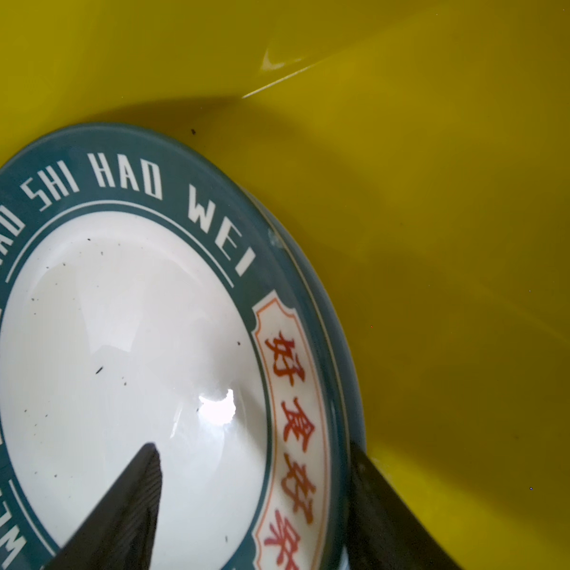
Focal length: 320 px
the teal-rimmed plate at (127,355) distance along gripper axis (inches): 1.9
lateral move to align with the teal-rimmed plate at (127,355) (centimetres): left 5.1
